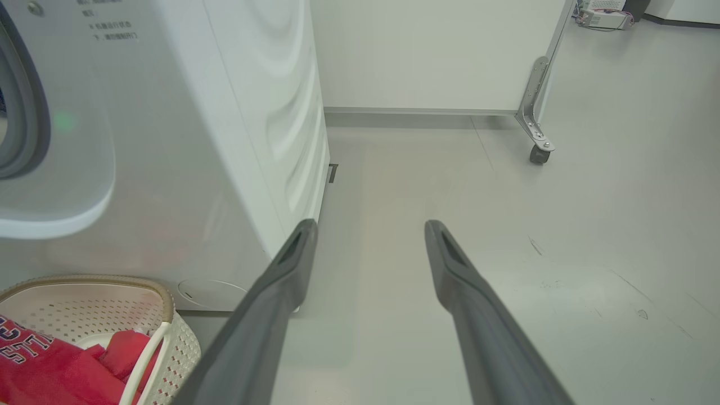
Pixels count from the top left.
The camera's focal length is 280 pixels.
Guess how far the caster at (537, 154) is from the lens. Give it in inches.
It's 29.0 in away.
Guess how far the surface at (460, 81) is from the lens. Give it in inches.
It's 30.3 in away.
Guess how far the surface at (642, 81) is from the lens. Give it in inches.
It's 45.8 in away.
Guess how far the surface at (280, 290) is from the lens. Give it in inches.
It's 2.9 in away.
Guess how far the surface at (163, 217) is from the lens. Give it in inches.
It's 10.8 in away.
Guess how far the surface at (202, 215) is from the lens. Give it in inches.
It's 10.7 in away.
